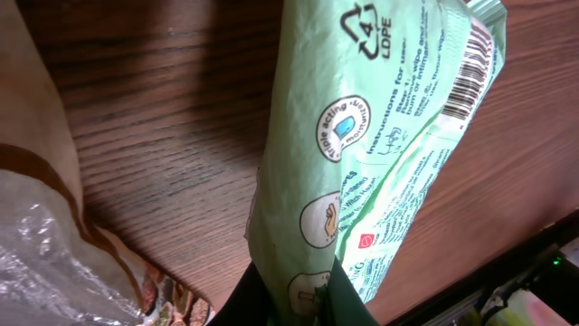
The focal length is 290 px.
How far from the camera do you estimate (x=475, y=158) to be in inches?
8.48

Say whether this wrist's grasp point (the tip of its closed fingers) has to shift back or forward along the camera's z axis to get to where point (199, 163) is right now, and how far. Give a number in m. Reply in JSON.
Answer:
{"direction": "forward", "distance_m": 0.024}

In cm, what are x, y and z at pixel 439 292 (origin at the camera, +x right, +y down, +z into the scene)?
(18.3, 15.8, 35.8)

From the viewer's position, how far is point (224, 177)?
0.128 m

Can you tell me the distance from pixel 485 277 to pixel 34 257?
45.6cm

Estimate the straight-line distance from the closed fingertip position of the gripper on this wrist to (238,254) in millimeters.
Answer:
73

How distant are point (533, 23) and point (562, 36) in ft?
0.126

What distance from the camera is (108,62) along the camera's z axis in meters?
0.087

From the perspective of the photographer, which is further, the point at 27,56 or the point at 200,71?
the point at 200,71

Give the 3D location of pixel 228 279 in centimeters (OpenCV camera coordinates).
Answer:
(-3.6, 6.6, 16.8)

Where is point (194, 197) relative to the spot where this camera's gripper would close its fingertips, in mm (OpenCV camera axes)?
(-41, -19, 32)

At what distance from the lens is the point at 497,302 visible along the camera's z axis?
0.380m

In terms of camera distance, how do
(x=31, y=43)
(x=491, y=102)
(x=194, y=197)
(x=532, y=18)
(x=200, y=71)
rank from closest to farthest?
(x=31, y=43) → (x=200, y=71) → (x=194, y=197) → (x=532, y=18) → (x=491, y=102)

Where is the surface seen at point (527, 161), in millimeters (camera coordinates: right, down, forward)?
(212, -2, 260)

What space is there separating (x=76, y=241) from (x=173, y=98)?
0.055m

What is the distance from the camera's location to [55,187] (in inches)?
3.28

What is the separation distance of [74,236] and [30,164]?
0.028 metres

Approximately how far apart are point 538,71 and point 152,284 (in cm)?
25.5

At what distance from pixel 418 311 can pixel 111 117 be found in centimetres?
39.0

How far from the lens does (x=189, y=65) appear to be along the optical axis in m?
0.097

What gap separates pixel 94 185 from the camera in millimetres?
105

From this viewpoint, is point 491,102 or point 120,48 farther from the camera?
point 491,102

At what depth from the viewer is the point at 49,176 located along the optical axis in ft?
0.266

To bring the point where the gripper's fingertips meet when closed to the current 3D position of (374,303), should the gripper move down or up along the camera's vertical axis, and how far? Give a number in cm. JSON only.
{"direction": "down", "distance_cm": 10.4}

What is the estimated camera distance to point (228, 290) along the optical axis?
0.572 ft

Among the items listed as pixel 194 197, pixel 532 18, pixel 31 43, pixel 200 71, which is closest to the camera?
pixel 31 43
